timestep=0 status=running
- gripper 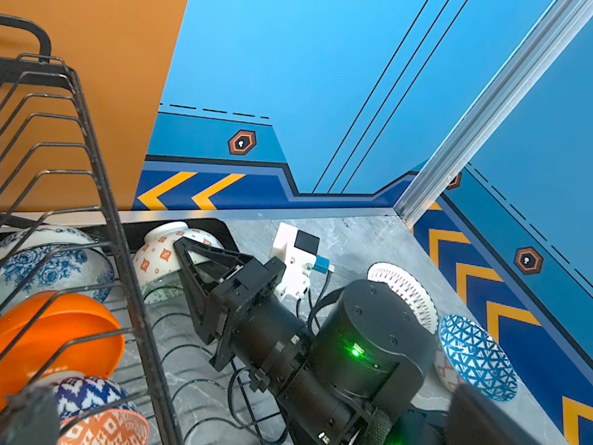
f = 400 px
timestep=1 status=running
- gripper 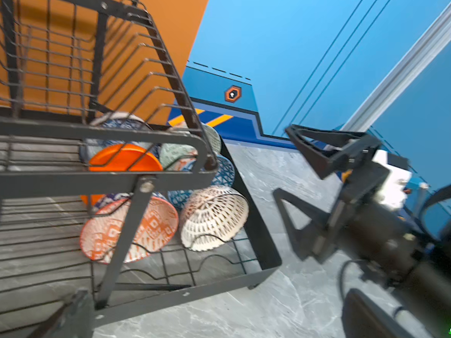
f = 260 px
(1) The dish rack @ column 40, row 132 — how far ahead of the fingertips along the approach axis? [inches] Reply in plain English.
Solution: Approximately 1.8 inches.
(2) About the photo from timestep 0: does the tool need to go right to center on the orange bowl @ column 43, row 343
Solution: nope
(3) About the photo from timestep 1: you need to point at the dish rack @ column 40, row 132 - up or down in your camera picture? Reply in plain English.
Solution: Direction: up.
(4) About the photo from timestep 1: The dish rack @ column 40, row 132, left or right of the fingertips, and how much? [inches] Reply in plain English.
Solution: Roughly 3.1 inches to the left for the dish rack @ column 40, row 132.
